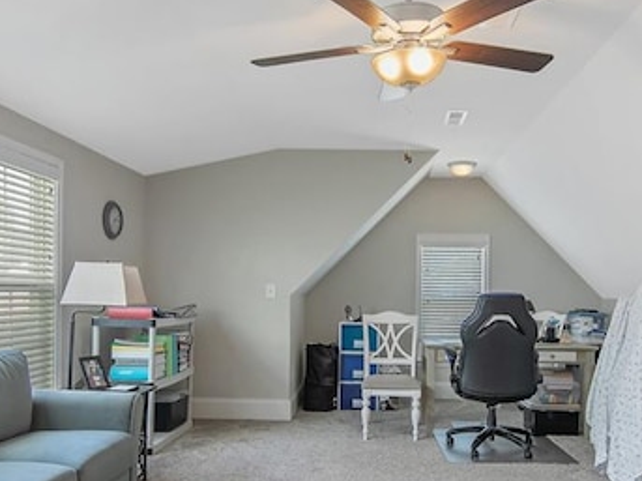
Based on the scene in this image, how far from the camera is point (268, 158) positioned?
17.3 ft

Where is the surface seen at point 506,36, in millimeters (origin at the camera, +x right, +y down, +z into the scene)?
(896, -968, 2842)

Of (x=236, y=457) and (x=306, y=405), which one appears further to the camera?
(x=306, y=405)

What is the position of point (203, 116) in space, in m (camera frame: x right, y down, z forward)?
(-0.78, -0.82, 4.08)

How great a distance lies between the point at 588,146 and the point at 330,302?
3350 millimetres

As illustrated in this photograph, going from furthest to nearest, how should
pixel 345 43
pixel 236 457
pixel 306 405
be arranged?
1. pixel 306 405
2. pixel 236 457
3. pixel 345 43

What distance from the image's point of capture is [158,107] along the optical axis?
3.79 metres

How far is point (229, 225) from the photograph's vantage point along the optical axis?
527 cm

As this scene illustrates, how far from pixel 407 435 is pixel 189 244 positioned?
2530 mm

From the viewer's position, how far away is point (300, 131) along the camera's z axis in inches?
183

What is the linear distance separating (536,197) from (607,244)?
84cm

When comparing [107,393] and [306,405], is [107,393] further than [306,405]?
No

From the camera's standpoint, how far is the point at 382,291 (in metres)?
6.38

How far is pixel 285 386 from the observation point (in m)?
5.14

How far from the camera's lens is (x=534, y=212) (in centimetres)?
564

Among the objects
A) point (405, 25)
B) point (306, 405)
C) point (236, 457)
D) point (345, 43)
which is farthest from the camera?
point (306, 405)

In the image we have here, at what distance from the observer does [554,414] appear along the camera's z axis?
451 centimetres

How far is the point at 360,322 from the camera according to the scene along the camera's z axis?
583 centimetres

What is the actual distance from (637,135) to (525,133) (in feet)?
4.26

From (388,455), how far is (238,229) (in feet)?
7.84

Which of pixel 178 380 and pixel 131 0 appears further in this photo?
pixel 178 380

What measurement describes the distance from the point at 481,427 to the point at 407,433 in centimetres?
65

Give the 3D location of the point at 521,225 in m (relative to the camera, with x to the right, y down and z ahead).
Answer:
(2.23, -0.16, 6.35)
